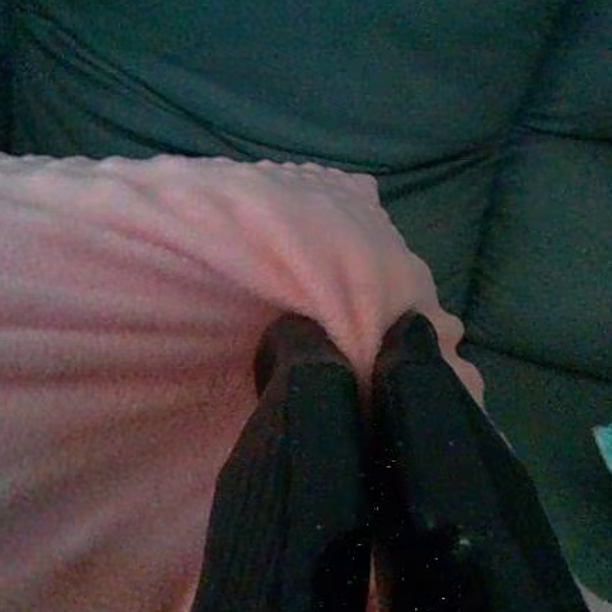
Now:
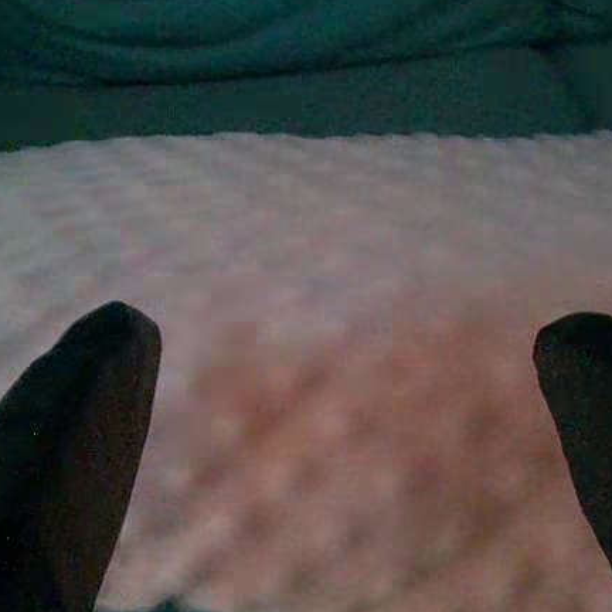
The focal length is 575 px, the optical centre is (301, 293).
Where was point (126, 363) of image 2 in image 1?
on the gripper
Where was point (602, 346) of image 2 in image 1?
on the gripper
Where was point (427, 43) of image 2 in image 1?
hidden
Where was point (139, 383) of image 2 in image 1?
on the gripper
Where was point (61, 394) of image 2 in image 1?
on the gripper
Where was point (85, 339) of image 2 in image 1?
on the gripper
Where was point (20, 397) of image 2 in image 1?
on the gripper
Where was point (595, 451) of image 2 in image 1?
on the gripper
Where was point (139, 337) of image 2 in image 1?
on the gripper
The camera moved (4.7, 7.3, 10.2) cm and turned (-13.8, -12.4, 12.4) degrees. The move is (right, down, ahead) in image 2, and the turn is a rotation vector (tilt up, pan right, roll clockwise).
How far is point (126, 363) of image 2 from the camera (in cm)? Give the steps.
In image 1: it moves with the camera, so can't triangulate
Depth by eye ~ 8.8 cm
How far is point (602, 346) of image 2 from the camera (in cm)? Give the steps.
In image 1: it moves with the camera, so can't triangulate
Depth by eye ~ 8.6 cm
